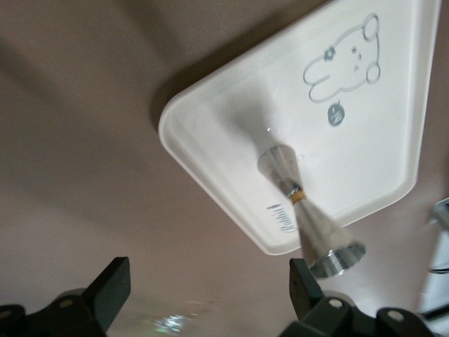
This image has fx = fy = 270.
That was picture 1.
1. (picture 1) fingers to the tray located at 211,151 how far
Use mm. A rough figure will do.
116 millimeters.
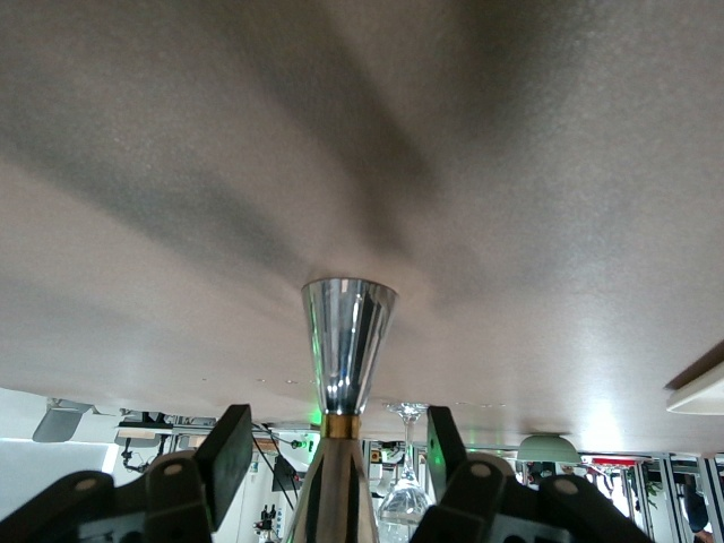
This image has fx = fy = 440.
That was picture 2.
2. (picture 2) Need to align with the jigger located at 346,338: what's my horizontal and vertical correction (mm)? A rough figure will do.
Right 3 millimeters and up 38 millimeters.
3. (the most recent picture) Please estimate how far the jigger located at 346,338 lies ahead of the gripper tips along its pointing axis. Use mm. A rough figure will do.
6 millimeters.
